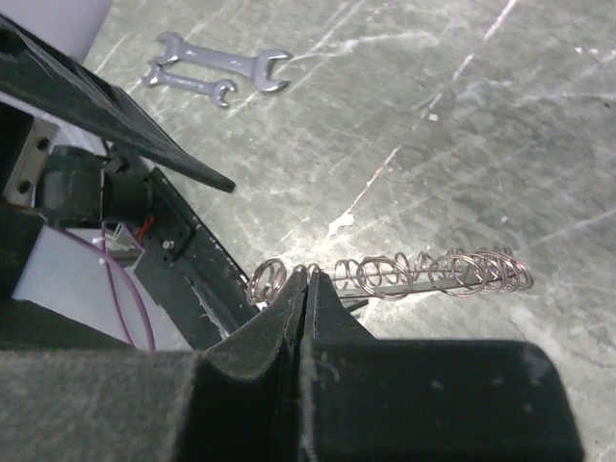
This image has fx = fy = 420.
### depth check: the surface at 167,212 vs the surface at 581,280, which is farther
surface at 167,212

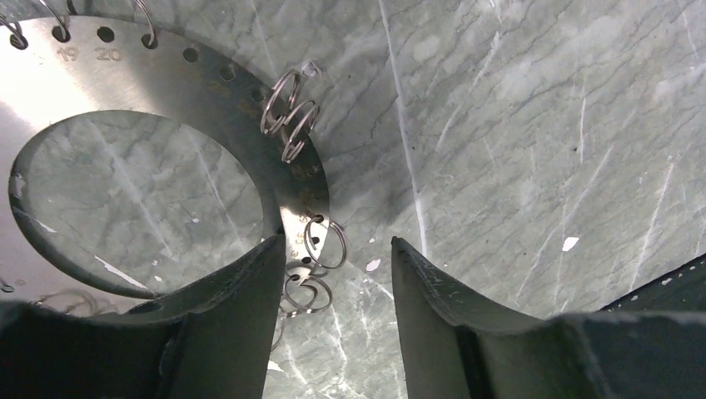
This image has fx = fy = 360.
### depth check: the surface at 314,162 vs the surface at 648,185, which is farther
surface at 648,185

